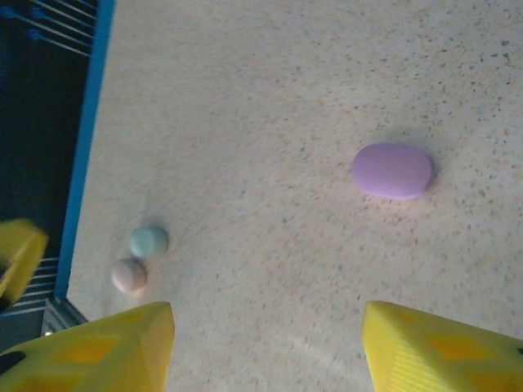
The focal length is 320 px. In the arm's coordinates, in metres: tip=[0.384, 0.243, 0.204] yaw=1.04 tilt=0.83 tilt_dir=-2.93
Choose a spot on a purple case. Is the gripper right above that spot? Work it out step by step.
Purple case: pixel (392, 171)
Spot straight below the gripper: (415, 266)
Error right in the picture ≈ -0.006 m
Error up in the picture ≈ 0.072 m
Picture right, in the arm's axes = (cos(yaw), sin(yaw)) = (cos(1.04), sin(1.04)) = (0.506, 0.862)
Picture up, in the arm's axes = (-sin(yaw), cos(yaw)) = (-0.862, 0.506)
Move = error right × picture right + error up × picture up = -0.006 × (0.506, 0.862) + 0.072 × (-0.862, 0.506) = (-0.065, 0.031) m
Target = tip + move = (0.384, 0.243) + (-0.065, 0.031) = (0.319, 0.274) m
Distance to move = √((-0.065)² + 0.031²) = 0.072 m
Lined up (within 0.02 m)? 0.072 ≥ 0.02, so no
